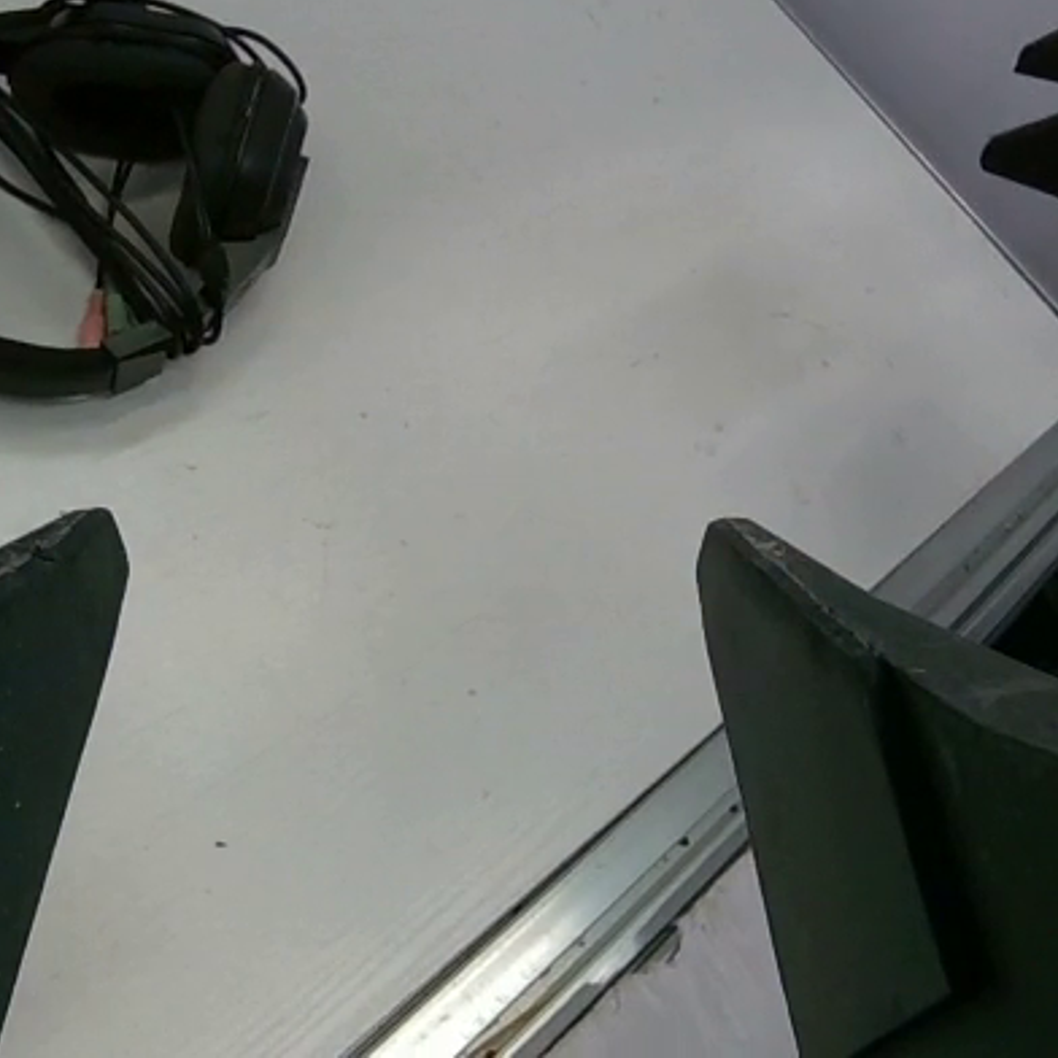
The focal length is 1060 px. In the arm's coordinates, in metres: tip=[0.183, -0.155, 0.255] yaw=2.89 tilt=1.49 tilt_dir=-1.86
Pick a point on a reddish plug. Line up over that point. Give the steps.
Reddish plug: at (93, 322)
Where the gripper would land: (133, 867)
Error right in the picture ≈ -0.050 m
Error up in the picture ≈ 0.200 m
Picture right, in the arm's axes = (cos(yaw), sin(yaw)) = (cos(2.89), sin(2.89)) = (-0.969, 0.249)
Picture up, in the arm's axes = (-sin(yaw), cos(yaw)) = (-0.249, -0.969)
Move = error right * picture right + error up * picture up = -0.050 * (-0.969, 0.249) + 0.200 * (-0.249, -0.969) = (-0.001, -0.206) m
New position = tip + move = (0.183, -0.155) + (-0.001, -0.206) = (0.182, -0.361) m
Length of the move = sqrt((-0.001)^2 + (-0.206)^2) = 0.206 m
Lined up before moving (within 0.02 m)? 0.206 >= 0.02, so no
